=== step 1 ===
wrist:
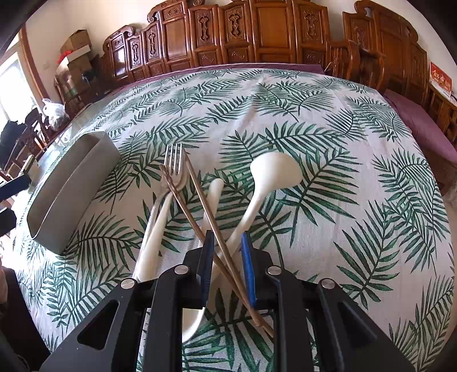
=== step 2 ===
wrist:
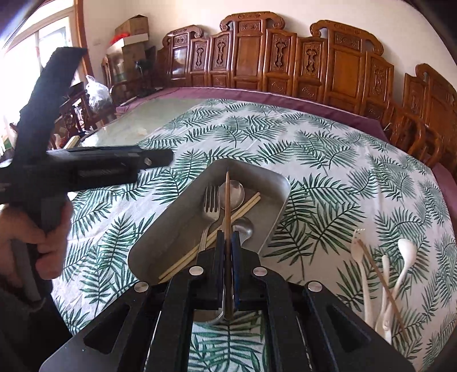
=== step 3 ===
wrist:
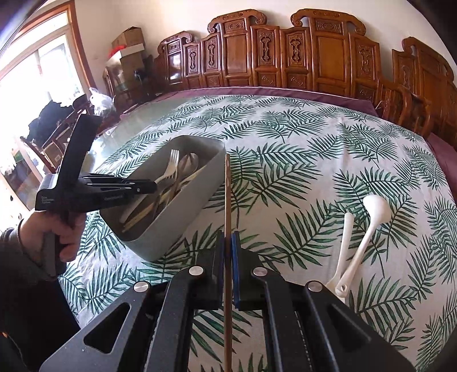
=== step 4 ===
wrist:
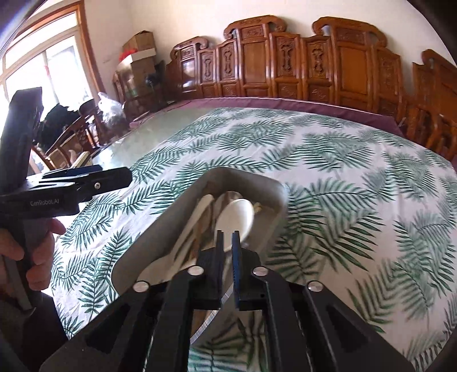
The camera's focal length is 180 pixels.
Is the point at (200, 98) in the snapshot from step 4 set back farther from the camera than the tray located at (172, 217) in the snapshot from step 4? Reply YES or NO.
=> YES.
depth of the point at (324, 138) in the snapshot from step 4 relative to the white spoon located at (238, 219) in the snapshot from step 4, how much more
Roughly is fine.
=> About 6in further away.
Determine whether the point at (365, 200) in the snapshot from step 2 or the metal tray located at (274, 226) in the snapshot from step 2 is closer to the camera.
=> That would be the metal tray located at (274, 226) in the snapshot from step 2.
